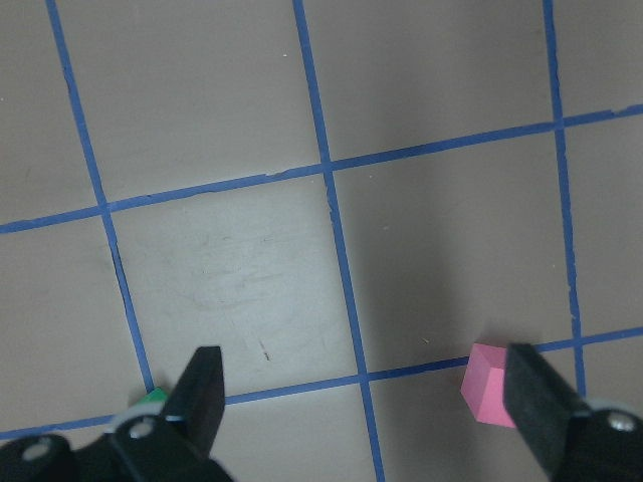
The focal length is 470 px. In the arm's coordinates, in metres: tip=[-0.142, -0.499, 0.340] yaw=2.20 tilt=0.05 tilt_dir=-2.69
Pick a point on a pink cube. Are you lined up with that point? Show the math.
Pink cube: pixel (490, 388)
Where the gripper would land: (345, 226)
Offset right in the picture: about 0.139 m
Offset up in the picture: about -0.152 m
Picture right, in the arm's axes = (cos(yaw), sin(yaw)) = (cos(2.20), sin(2.20)) = (-0.589, 0.808)
Picture up, in the arm's axes = (-sin(yaw), cos(yaw)) = (-0.808, -0.589)
Move = offset right * picture right + offset up * picture up = 0.139 * (-0.589, 0.808) + (-0.152) * (-0.808, -0.589) = (0.041, 0.202) m
New position = tip + move = (-0.142, -0.499) + (0.041, 0.202) = (-0.101, -0.297) m
Distance to move = sqrt(0.041^2 + 0.202^2) = 0.206 m
Lined up (within 0.02 m)? 0.206 >= 0.02, so no
